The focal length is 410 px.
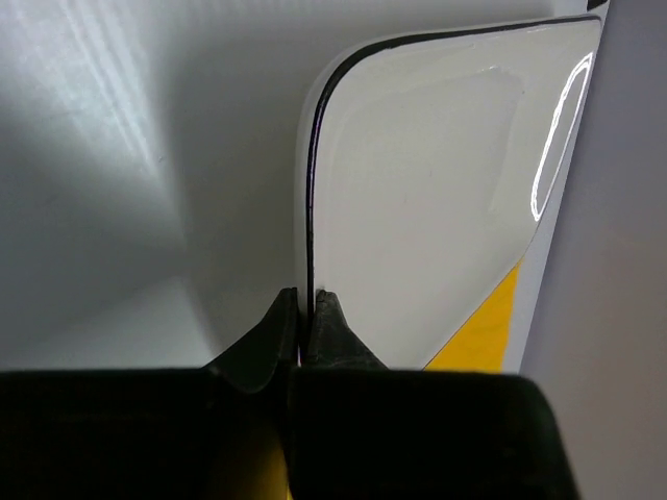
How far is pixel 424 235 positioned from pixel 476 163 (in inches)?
2.46

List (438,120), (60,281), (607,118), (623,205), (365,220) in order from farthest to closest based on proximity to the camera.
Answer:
(623,205), (607,118), (438,120), (365,220), (60,281)

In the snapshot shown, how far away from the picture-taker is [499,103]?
240 mm

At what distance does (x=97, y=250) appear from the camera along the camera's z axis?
131 mm

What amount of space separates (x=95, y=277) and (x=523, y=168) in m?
0.286

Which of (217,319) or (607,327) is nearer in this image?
(217,319)

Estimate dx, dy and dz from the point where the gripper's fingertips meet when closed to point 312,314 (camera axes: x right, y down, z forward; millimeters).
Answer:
(1, 1, -32)

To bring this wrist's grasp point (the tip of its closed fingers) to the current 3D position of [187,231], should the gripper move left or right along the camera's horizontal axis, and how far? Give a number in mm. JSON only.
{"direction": "left", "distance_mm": 45}

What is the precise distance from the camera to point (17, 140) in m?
0.106

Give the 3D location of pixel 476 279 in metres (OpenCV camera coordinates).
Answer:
(0.116, 0.020, 0.312)

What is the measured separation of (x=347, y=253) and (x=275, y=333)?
0.074 m

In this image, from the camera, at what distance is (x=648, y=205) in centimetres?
34.9

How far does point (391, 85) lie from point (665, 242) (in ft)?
1.105

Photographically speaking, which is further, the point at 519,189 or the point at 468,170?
the point at 519,189

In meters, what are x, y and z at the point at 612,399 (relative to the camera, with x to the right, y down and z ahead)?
(0.352, 0.179, 0.496)

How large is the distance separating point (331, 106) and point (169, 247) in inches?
2.99

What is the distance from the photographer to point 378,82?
0.516 feet

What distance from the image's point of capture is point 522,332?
0.511 m

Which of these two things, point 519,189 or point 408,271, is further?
point 519,189

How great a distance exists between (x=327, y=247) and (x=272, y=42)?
7.5 cm

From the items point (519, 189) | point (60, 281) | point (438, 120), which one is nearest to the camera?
point (60, 281)

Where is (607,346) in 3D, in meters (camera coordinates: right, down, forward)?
(0.319, 0.105, 0.459)

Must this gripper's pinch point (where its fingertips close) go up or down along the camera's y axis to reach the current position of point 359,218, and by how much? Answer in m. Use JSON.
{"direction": "up", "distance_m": 0.032}

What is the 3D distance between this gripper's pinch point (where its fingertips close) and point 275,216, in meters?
0.044

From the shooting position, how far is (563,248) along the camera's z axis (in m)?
0.434

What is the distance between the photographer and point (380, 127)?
0.547 ft

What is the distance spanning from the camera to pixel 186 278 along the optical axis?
0.516 feet
